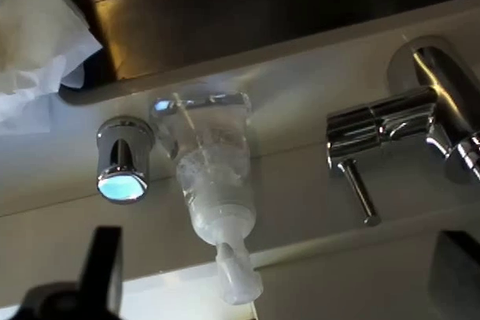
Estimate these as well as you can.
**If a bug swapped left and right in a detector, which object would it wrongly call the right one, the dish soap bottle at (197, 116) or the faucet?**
The dish soap bottle

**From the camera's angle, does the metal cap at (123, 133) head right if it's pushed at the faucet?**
Yes

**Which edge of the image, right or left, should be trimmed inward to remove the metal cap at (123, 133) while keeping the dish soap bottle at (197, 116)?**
Left

